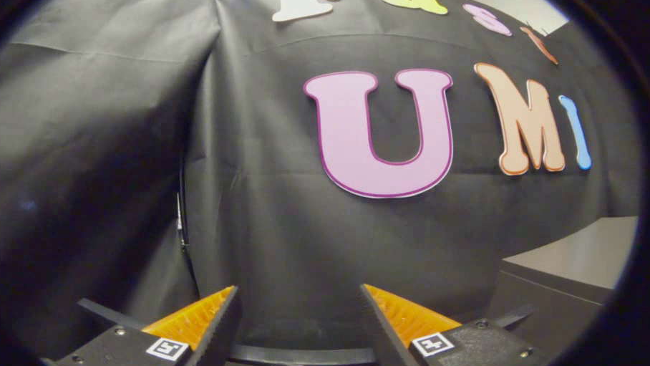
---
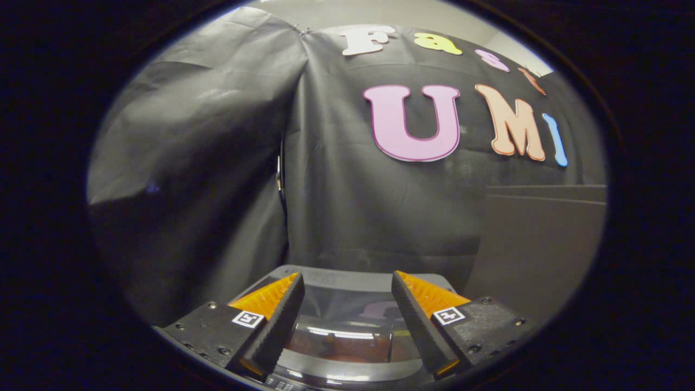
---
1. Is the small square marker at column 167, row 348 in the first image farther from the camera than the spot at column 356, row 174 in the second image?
No.
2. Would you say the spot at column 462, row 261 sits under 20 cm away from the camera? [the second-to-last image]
No.
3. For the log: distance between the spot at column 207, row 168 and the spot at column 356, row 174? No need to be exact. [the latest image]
32 cm.
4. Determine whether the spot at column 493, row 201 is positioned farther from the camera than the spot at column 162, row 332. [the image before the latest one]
Yes.
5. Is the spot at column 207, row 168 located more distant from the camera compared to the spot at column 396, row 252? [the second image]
No.
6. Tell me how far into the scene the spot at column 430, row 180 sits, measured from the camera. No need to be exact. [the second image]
35 cm.
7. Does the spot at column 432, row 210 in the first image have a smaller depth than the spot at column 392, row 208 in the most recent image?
Yes.
